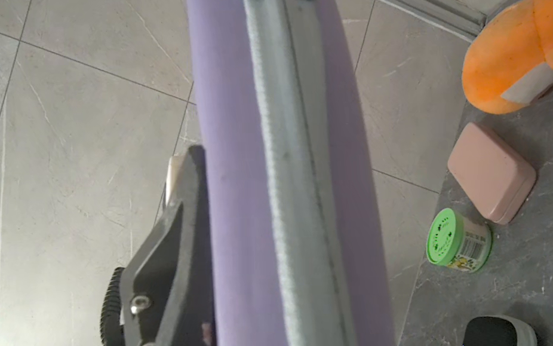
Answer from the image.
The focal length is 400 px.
Prompt: which is nearer, pixel (272, 103) or pixel (80, 157)
Return JSON.
Response: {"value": "pixel (272, 103)"}

Prompt: Which is the closer of the two, pixel (110, 124) or pixel (317, 213)? Return JSON.
Response: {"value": "pixel (317, 213)"}

Prompt: Assess if pixel (425, 295) is at a larger distance from the camera than pixel (433, 158). Return JSON.
Response: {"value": false}

